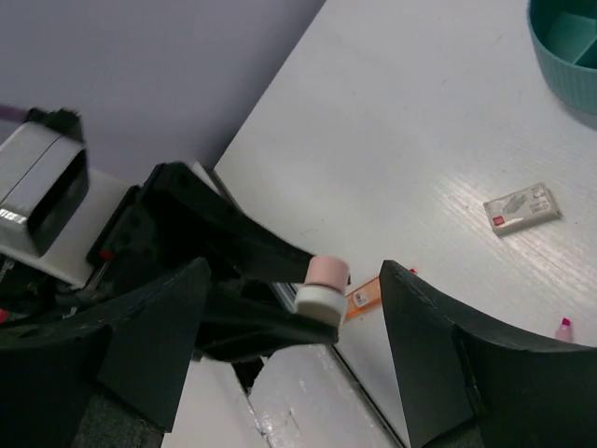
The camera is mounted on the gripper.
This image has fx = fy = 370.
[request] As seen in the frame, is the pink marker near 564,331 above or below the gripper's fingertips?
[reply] Below.
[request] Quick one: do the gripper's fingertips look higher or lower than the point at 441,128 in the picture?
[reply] Lower.
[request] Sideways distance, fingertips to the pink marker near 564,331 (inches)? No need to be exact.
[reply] 9 in right.
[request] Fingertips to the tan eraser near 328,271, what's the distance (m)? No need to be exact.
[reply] 0.06 m.
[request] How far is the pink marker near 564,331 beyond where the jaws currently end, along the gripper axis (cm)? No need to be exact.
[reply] 4 cm.
